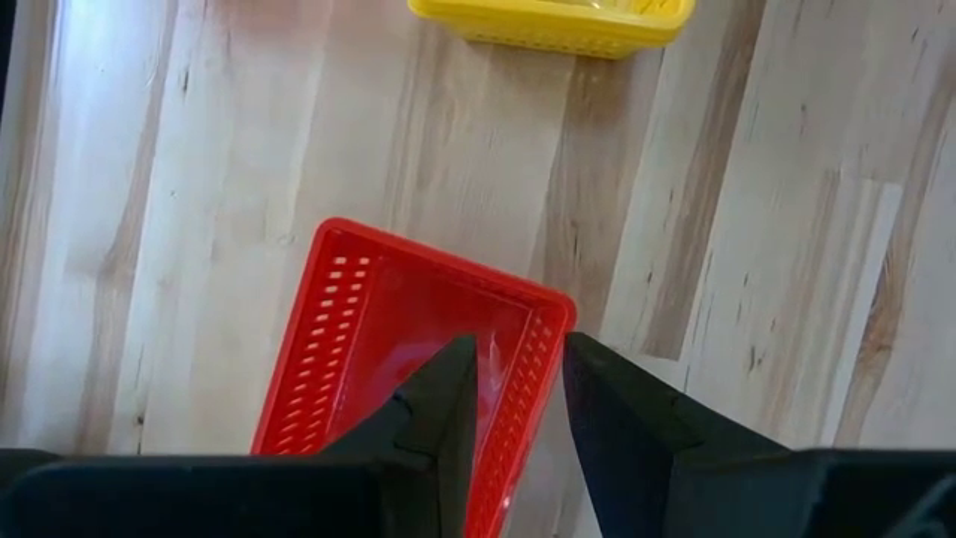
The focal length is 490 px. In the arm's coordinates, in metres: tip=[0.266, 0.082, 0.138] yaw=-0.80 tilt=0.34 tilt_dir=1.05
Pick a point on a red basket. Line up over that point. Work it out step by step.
Red basket: at (393, 296)
Where the gripper would land: (529, 307)
Gap right in the picture ≈ -0.073 m
Gap up in the picture ≈ 0.004 m
Picture right, in the arm's axes = (cos(yaw), sin(yaw)) = (cos(-0.80), sin(-0.80)) = (0.697, -0.717)
Picture up, in the arm's axes = (-sin(yaw), cos(yaw)) = (0.717, 0.697)
Move = gap right · picture right + gap up · picture up = -0.073 · (0.697, -0.717) + 0.004 · (0.717, 0.697) = (-0.048, 0.055) m
Target = tip + move = (0.266, 0.082) + (-0.048, 0.055) = (0.218, 0.137) m
Length of the move = √((-0.048)² + 0.055²) = 0.073 m
Already lined up (within 0.02 m)? 0.073 ≥ 0.02, so no
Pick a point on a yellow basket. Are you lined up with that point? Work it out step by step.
Yellow basket: at (548, 24)
Where the gripper would land: (529, 307)
Gap right in the picture ≈ 0.009 m
Gap up in the picture ≈ 0.122 m
Picture right, in the arm's axes = (cos(yaw), sin(yaw)) = (cos(-0.80), sin(-0.80)) = (0.697, -0.717)
Picture up, in the arm's axes = (-sin(yaw), cos(yaw)) = (0.717, 0.697)
Move = gap right · picture right + gap up · picture up = 0.009 · (0.697, -0.717) + 0.122 · (0.717, 0.697) = (0.094, 0.079) m
Target = tip + move = (0.266, 0.082) + (0.094, 0.079) = (0.360, 0.161) m
Length of the move = √(0.094² + 0.079²) = 0.123 m
Lined up (within 0.02 m)? 0.123 ≥ 0.02, so no
